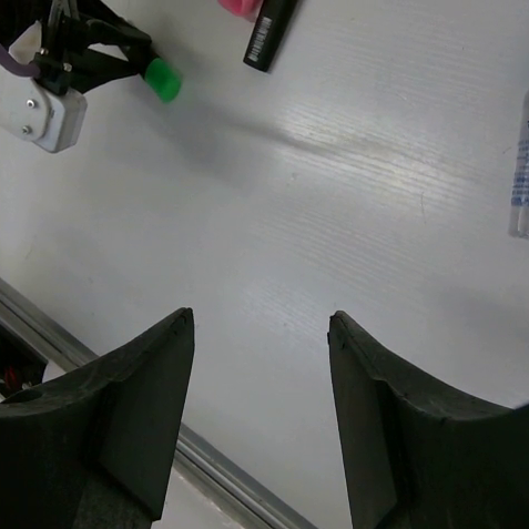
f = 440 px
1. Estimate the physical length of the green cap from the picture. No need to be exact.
36mm.
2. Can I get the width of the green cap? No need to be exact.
24mm.
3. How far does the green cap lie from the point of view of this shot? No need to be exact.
396mm.
